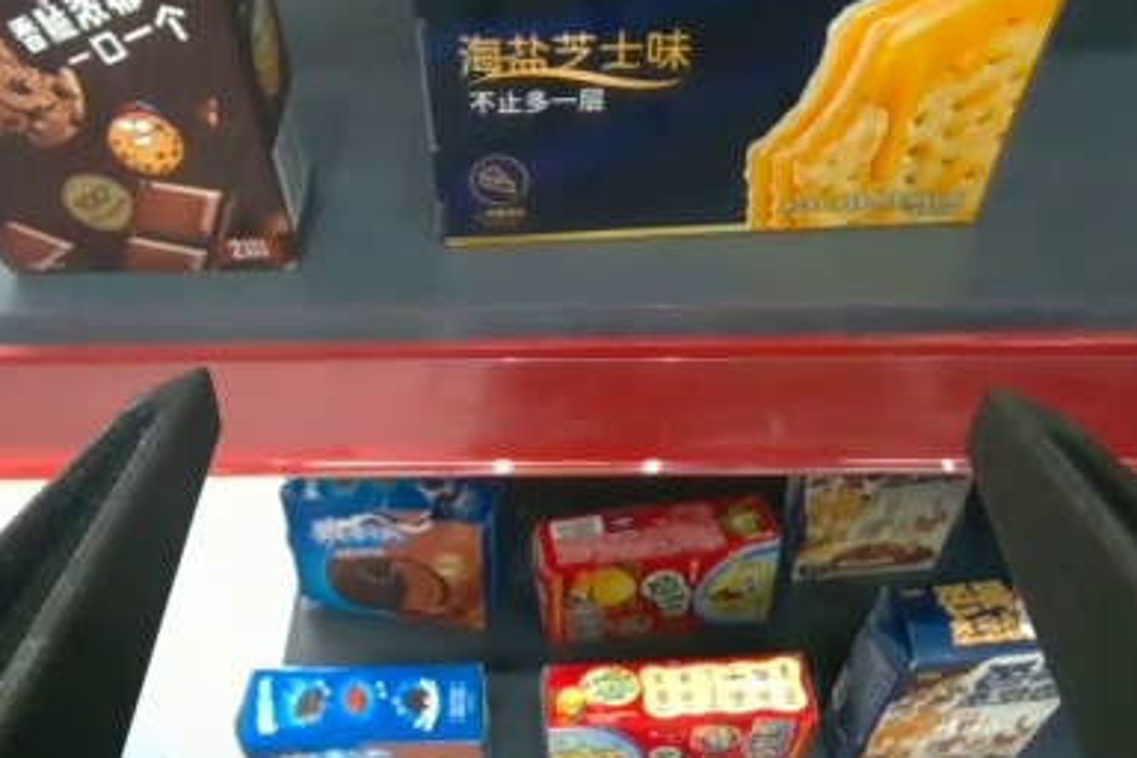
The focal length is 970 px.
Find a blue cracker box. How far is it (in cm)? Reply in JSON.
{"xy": [359, 735], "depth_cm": 50.6}
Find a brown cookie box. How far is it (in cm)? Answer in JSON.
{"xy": [78, 39], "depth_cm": 22.5}
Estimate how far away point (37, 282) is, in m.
0.27
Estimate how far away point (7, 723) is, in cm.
7.7
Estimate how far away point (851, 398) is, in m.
0.26
